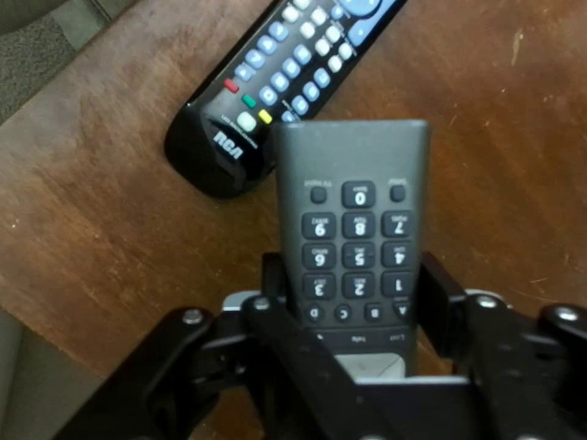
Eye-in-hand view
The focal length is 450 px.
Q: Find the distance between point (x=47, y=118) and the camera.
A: Approx. 185 mm.
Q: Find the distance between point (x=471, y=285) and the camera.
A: Approx. 284 mm.
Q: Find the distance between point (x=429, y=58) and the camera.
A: Approx. 260 mm.
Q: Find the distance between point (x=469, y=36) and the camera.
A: Approx. 270 mm.
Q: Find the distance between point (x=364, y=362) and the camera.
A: Approx. 156 mm.
